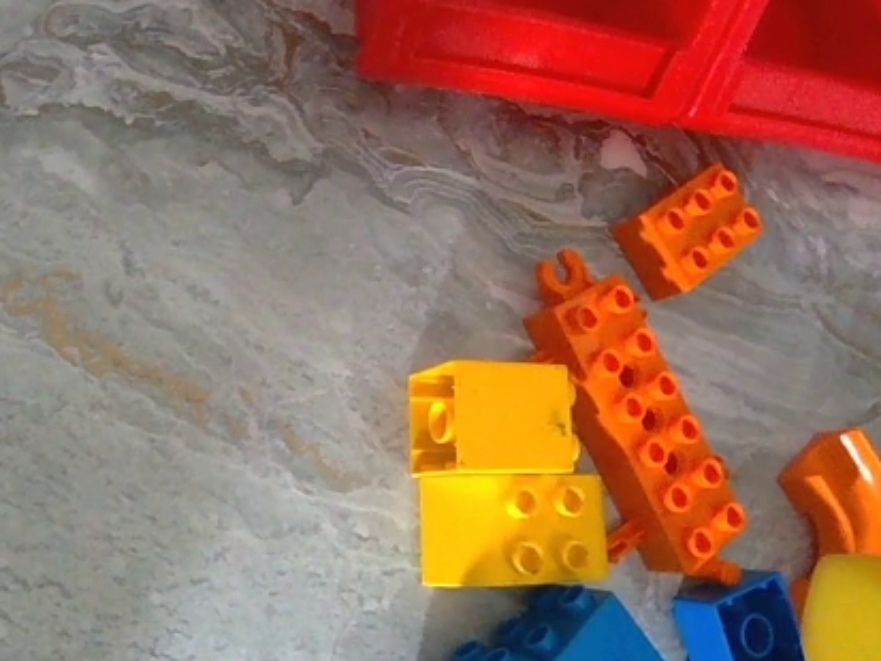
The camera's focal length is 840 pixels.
Prompt: Coming at the orange brick at <675, 244> from the side nearest the gripper: is that from the right or left in the image?
Response: Left

Prompt: If a laser pointer's dot moved from the orange brick at <675, 244> to the yellow brick at <481, 418> on a screen displaying this picture, would it travel right or left?
Response: Left

